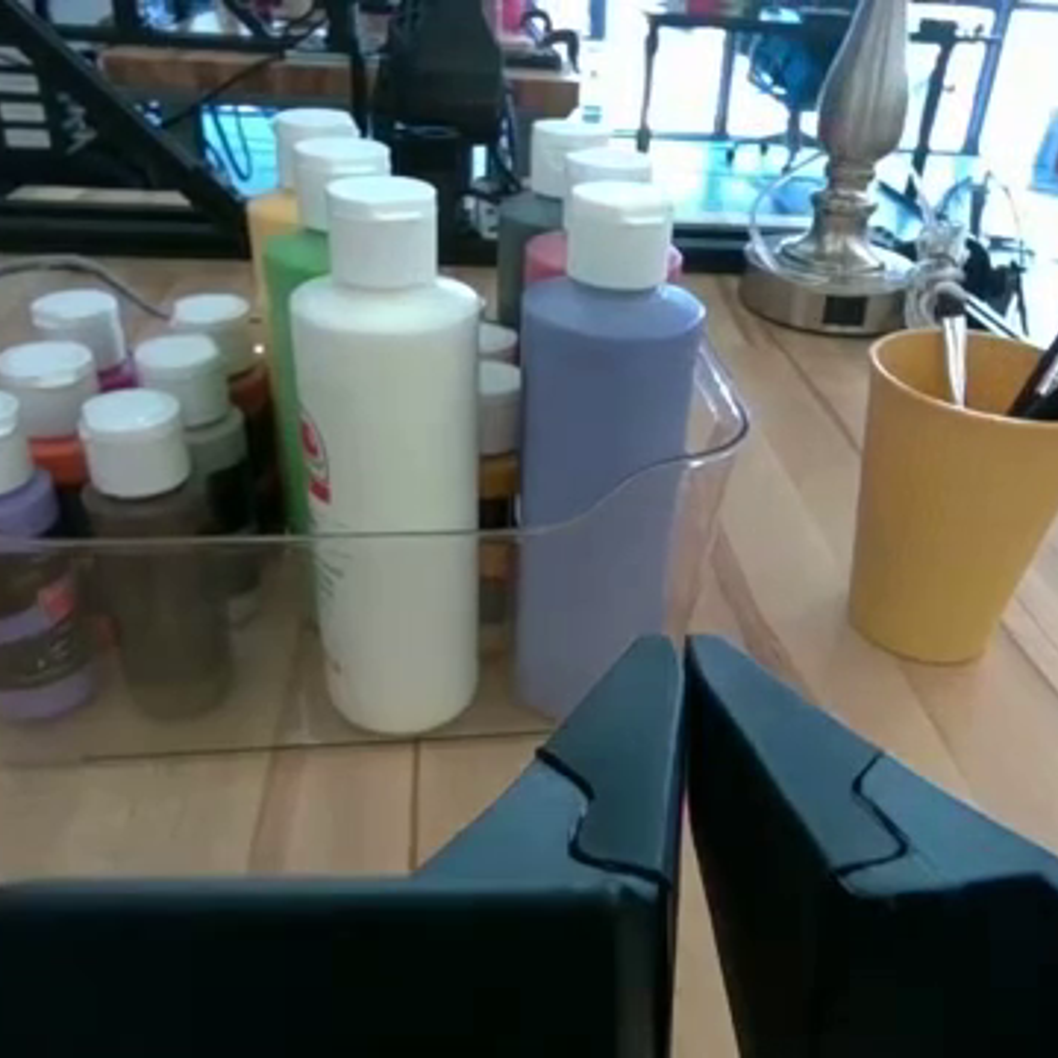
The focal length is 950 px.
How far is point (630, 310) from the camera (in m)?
0.245
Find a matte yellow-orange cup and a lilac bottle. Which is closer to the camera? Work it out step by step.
Matte yellow-orange cup: at (971, 471), depth: about 30.2 cm
Lilac bottle: at (609, 324), depth: about 24.2 cm
Comparison: 24.2 < 30.2
Closer to the camera: lilac bottle
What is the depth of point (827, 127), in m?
0.628
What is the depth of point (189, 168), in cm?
67.5
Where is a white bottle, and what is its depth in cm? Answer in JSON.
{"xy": [383, 318], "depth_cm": 22.9}
